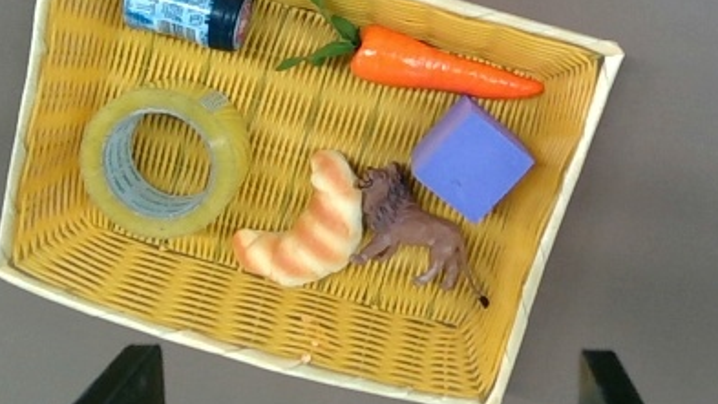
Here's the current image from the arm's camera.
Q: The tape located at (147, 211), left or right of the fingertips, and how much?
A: left by 19 cm
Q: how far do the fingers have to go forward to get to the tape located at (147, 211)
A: 36 cm
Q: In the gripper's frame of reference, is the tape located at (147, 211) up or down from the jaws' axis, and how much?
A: down by 6 cm
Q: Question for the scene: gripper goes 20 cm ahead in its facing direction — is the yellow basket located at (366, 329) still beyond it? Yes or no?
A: yes
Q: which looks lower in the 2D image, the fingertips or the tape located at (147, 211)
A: the fingertips
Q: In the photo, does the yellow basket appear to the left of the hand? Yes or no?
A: yes
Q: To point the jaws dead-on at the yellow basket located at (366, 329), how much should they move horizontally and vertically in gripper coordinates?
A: left by 3 cm, then down by 16 cm
